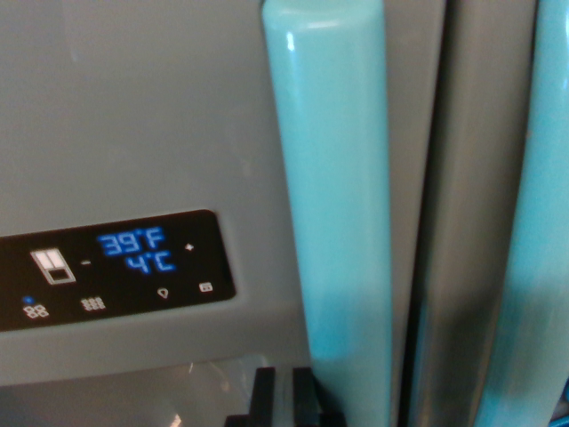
### What's the depth to the surface at (116,150)?
Approximately 13.6 cm.

### What's the depth to the surface at (112,181)?
Approximately 14.1 cm.

### What's the depth to the surface at (340,350)?
Approximately 13.7 cm.

### What's the depth to the surface at (279,50)?
Approximately 10.2 cm.

### What's the depth to the surface at (206,110)?
Approximately 13.0 cm.

### What's the depth to the surface at (23,51)?
Approximately 12.2 cm.

